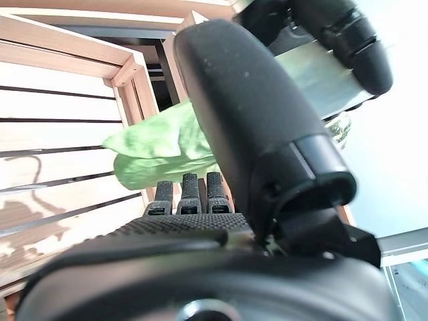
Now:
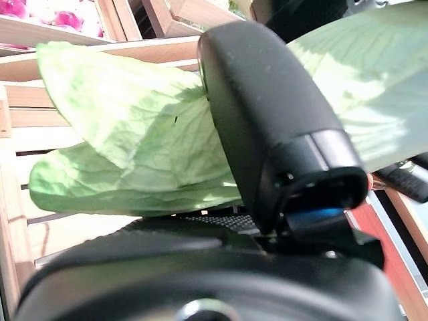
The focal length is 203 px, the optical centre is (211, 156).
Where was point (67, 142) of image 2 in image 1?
[22, 80]
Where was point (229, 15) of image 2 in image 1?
out of view
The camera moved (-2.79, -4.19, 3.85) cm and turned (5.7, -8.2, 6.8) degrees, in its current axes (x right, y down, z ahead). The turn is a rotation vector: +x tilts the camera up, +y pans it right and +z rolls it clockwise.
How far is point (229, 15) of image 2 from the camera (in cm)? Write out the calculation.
Same point in image 1: out of view, so can't triangulate
Depth by eye ≈ 56.5 cm
